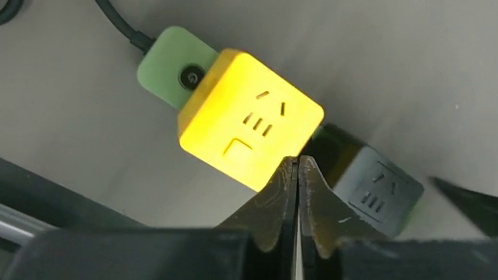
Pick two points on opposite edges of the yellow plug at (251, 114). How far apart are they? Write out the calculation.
Real span: about 5.9 cm
Edges: (214, 167), (279, 75)
Apparent span = sqrt((279 - 214)^2 + (167 - 75)^2) = 113 px
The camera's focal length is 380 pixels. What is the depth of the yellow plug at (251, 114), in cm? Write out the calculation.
Distance from the camera = focal length * real span / apparent span = 380 * 5.9 / 113 = 19.8 cm
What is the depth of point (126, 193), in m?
0.272
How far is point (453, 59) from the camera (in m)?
0.337
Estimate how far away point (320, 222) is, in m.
0.083
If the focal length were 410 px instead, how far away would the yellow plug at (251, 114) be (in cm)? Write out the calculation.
Distance from the camera = focal length * real span / apparent span = 410 * 5.9 / 113 = 21.4 cm
